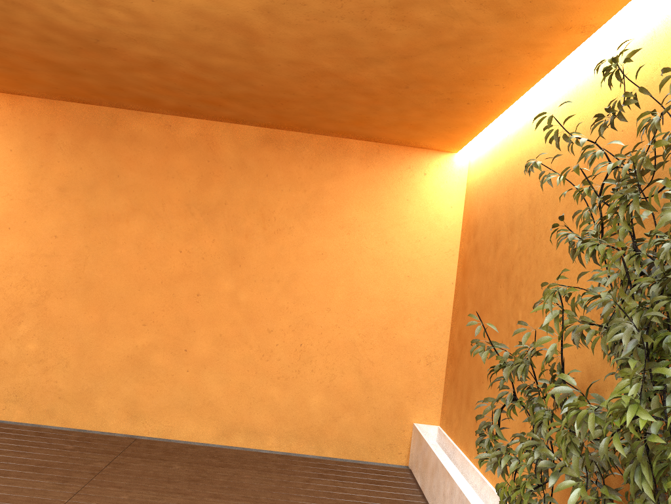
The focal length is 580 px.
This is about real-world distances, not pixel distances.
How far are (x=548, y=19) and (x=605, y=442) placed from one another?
206 centimetres

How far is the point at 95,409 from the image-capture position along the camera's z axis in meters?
5.35

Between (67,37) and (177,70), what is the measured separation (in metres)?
0.73

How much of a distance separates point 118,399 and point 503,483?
3.97m

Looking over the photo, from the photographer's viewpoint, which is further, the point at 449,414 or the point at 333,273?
the point at 333,273

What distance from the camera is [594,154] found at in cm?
248

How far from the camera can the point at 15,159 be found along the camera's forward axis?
544cm

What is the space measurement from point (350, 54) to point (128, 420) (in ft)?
12.7

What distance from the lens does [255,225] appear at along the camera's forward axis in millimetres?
5497

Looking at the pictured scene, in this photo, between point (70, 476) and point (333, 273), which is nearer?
point (70, 476)

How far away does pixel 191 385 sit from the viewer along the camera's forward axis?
540 cm

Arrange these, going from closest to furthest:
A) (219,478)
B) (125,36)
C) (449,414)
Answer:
1. (125,36)
2. (219,478)
3. (449,414)

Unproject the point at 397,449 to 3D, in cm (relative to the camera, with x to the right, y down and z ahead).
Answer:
(58, 185, 545)

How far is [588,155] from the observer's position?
2492mm

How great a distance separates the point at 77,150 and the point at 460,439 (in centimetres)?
430

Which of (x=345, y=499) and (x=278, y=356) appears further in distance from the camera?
(x=278, y=356)

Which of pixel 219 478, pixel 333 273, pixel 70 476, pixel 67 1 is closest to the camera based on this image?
pixel 67 1

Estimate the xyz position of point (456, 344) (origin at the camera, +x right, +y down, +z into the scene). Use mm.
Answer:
(1090, 836, 5237)

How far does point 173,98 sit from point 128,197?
43.1 inches

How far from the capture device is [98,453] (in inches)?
185

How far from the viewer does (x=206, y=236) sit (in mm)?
5474

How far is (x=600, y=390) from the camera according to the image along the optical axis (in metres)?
2.65

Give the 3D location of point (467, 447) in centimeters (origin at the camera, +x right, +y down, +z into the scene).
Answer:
(103, 152, 453)
